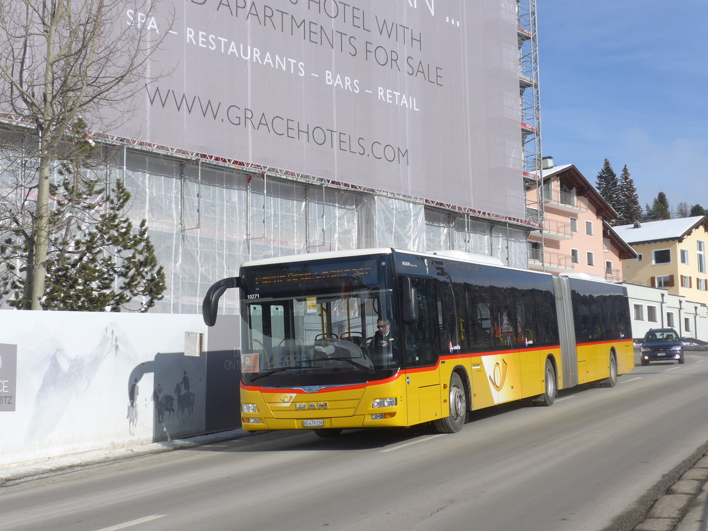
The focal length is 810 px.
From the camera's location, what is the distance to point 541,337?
18.2 metres

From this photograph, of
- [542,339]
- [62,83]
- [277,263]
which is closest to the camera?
[277,263]

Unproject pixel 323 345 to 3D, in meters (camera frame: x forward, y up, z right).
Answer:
(11.74, -1.17, -0.45)

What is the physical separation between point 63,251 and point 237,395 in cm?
432

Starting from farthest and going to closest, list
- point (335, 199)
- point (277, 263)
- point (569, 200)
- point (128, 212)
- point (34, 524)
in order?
point (569, 200) → point (335, 199) → point (128, 212) → point (277, 263) → point (34, 524)

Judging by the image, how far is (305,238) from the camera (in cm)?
3081

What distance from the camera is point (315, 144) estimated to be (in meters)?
30.6

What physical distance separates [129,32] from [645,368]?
24339 millimetres

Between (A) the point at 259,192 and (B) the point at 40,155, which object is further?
(A) the point at 259,192

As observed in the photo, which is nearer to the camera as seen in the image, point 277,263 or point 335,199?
point 277,263

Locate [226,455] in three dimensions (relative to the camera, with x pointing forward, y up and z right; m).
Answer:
(12.03, -2.84, -1.89)

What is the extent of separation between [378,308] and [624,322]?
1568 centimetres

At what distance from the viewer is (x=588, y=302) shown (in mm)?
21808

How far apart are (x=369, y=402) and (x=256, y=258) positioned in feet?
59.6

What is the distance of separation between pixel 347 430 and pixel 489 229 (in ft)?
87.1

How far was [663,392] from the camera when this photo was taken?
66.8 ft

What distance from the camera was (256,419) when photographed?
12018 millimetres

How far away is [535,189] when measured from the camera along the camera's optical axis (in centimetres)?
5321

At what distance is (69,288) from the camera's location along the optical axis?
63.6 feet

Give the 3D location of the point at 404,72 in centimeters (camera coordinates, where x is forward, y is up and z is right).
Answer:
(3487, 835, 220)

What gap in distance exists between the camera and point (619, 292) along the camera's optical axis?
24994mm

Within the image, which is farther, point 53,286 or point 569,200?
point 569,200

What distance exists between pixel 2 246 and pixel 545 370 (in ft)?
41.2
